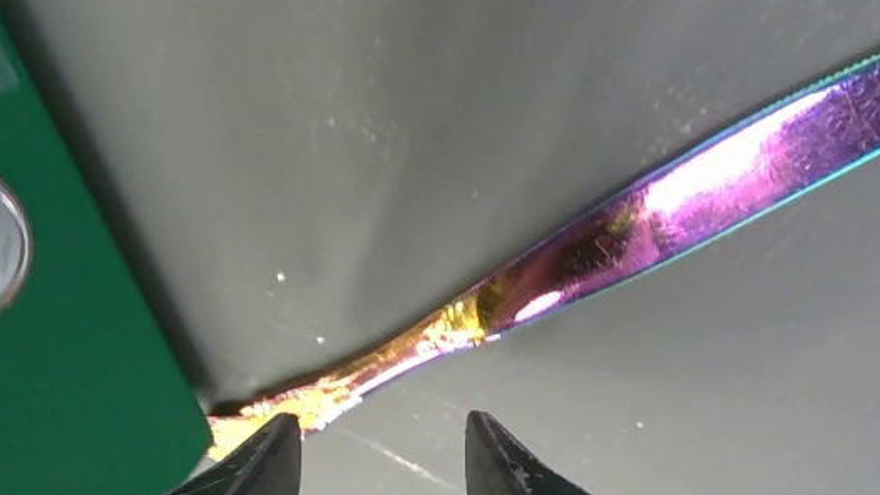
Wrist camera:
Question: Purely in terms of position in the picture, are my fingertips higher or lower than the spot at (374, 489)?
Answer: higher

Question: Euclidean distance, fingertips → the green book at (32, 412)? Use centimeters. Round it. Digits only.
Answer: 8

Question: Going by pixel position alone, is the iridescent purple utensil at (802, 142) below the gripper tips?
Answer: no

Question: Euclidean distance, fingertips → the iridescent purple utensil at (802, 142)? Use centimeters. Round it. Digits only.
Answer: 10

